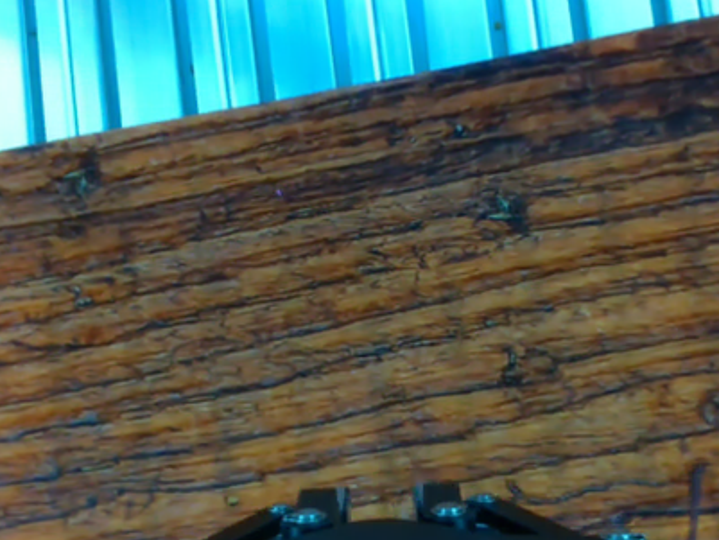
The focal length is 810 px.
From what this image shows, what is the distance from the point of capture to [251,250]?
1.324 ft

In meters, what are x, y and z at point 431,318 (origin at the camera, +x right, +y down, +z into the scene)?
(0.035, 0.024, 0.393)

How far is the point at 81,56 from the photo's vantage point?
426 millimetres

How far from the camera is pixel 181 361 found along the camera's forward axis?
402 millimetres

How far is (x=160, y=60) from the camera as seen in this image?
0.421 m

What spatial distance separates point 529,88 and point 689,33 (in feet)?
0.267

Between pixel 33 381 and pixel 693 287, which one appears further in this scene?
pixel 33 381

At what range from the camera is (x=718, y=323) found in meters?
0.379

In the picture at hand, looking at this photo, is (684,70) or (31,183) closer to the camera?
(684,70)

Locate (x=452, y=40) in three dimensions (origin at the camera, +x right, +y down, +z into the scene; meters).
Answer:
(0.047, -0.115, 0.407)

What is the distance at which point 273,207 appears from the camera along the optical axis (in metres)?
0.404

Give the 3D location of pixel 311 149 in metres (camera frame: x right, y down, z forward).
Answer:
(-0.024, -0.060, 0.405)

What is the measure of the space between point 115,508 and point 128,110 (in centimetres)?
19.9

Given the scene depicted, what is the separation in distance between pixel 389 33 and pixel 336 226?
102mm

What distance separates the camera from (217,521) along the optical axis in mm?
392

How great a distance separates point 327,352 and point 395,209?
0.257ft

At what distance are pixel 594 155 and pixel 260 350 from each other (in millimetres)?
189

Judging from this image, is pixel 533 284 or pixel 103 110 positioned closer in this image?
pixel 533 284

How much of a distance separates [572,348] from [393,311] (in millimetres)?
88

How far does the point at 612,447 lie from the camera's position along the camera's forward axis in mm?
378

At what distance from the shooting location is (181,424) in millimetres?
399
